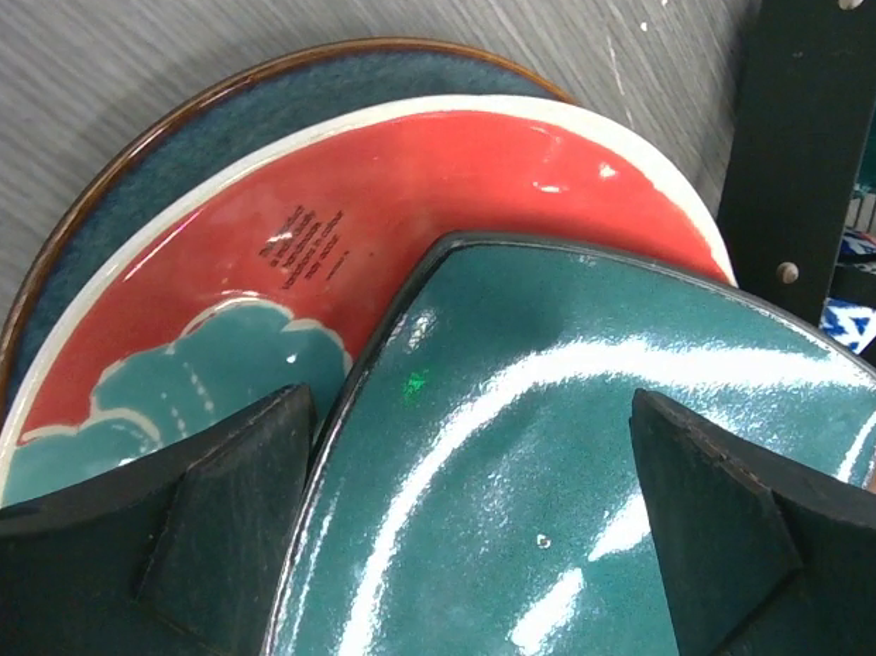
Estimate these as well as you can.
Input: how far is the dark teal plate seen at (473, 550) away from the gripper tips
Use metres. Number only.
Output: 0.044
